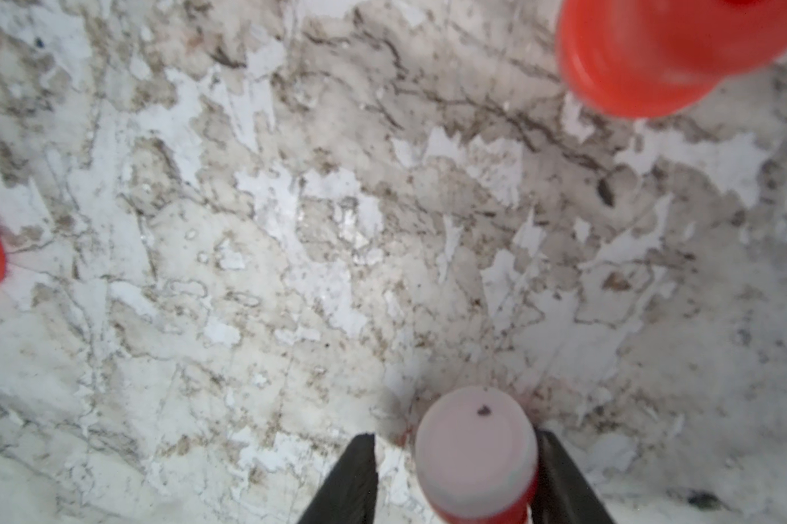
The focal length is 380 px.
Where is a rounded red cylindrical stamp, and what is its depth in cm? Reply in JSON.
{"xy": [479, 446], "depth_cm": 8.0}
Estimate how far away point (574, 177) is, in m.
0.078
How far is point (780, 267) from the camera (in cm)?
7.7
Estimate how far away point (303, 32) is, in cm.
7.8
